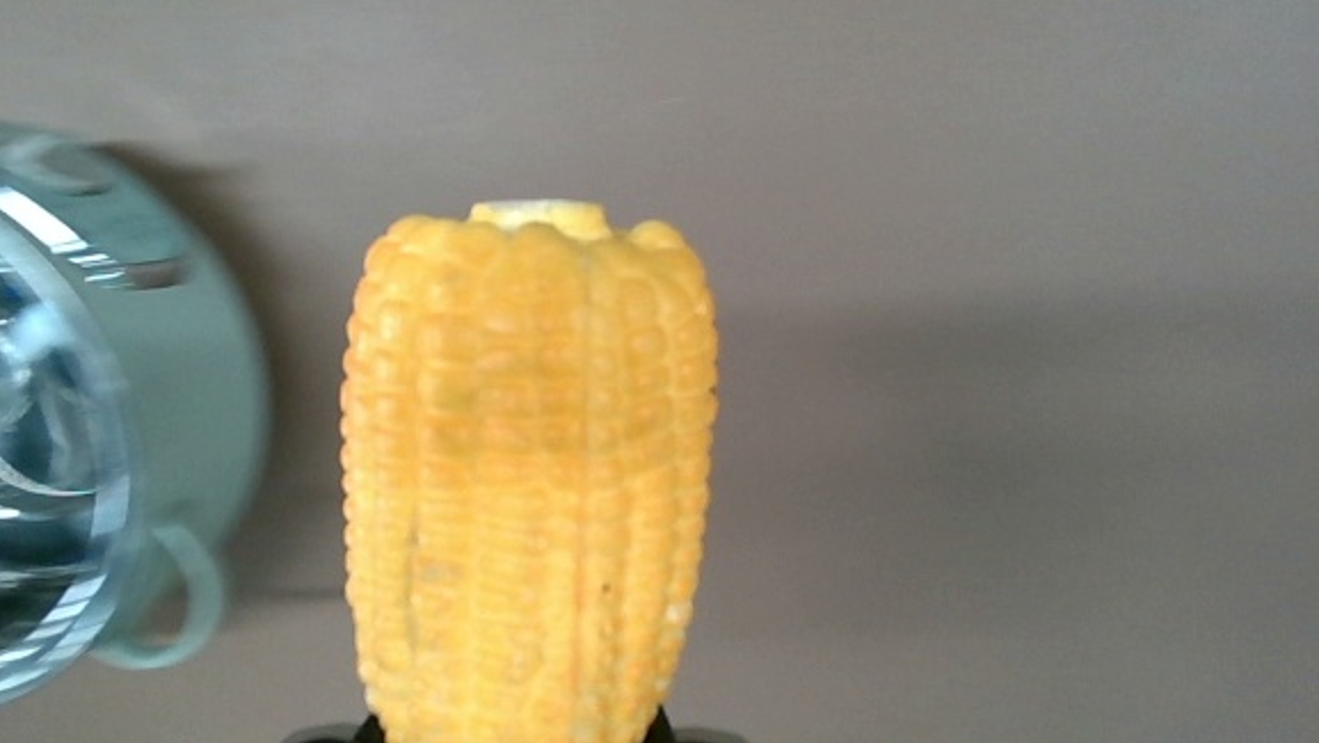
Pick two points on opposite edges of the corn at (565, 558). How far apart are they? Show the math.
Actual size: about 4.7 cm
Opposite edges: (346, 558), (698, 558)
Size in the image = 698 - 346 = 352 px
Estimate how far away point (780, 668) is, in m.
0.488
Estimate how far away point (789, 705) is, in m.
0.493
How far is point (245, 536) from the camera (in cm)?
49.2
